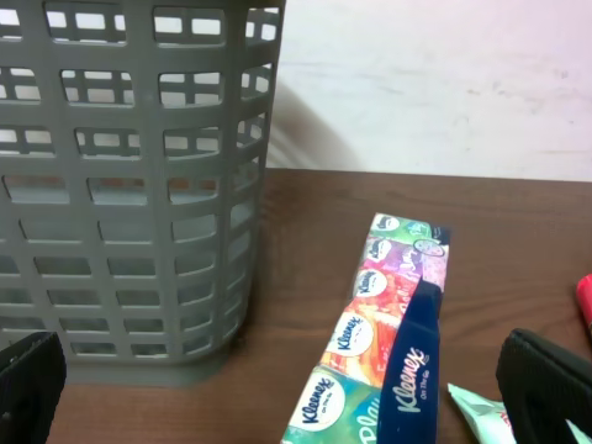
depth of the tissue pack at (368, 333) (cm):
25.4
camera range to the surface at (77, 47) (cm):
13.8
camera range to the surface at (412, 132) (cm):
60.8
3D distance between the surface at (254, 207) and the tissue pack at (368, 333) (cm):
10.8
distance from camera to the surface at (254, 207) (cm):
22.3
